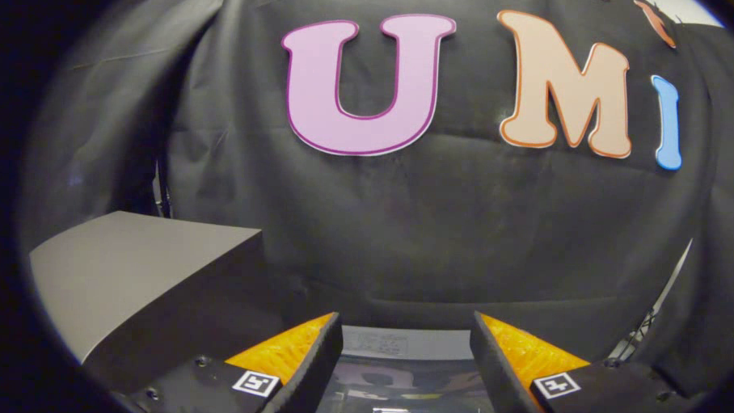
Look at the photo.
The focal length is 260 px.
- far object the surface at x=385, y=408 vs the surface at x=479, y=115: The surface at x=479, y=115.
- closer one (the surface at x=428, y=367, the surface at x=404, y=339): The surface at x=428, y=367.
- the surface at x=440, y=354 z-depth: 31.1 cm.
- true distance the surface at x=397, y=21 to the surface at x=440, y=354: 60.5 cm.
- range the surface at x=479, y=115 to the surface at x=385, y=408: 49.3 cm.
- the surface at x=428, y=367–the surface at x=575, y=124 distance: 49.6 cm.
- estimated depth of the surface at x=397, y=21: 33.7 cm.
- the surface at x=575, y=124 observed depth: 32.1 cm.
